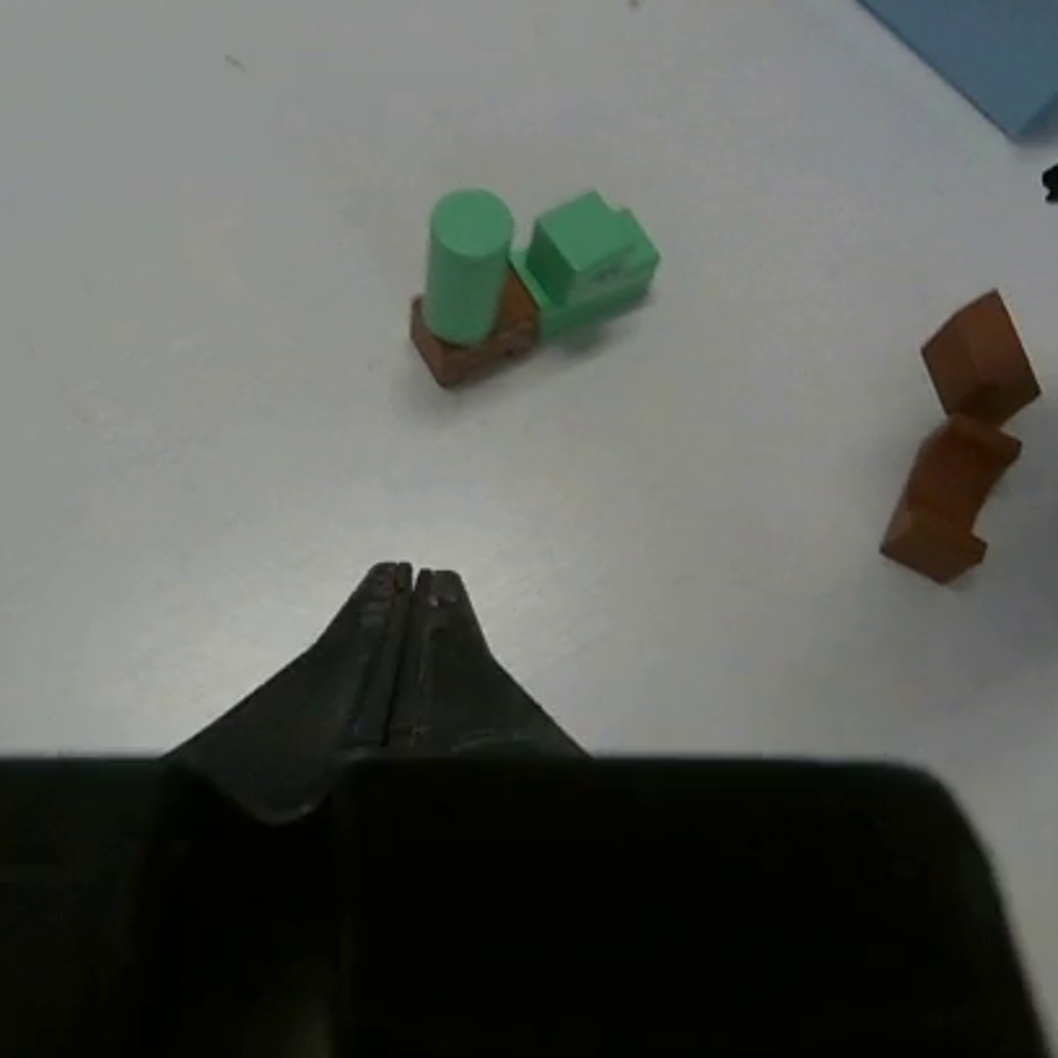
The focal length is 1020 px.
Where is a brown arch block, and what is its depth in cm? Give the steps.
Pixel: (929, 538)
Edges: (923, 573), (983, 424)
Size in pixels = √((983 - 923)² + (573 - 424)²) = 161 px
Real size ≈ 6.4 cm
Depth = focal length · real size / size in pixels = 1020 · 6.4 / 161 = 40.5 cm
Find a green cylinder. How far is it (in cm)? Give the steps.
Pixel: (468, 258)
Edges: (429, 263), (507, 270)
Size in pixels = √((507 - 429)² + (270 - 263)²) = 78 px
Real size ≈ 2.8 cm
Depth = focal length · real size / size in pixels = 1020 · 2.8 / 78 = 36.6 cm
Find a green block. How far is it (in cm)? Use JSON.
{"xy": [589, 260], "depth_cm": 38.8}
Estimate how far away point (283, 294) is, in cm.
44.0
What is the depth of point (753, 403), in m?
0.436
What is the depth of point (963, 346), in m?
0.423
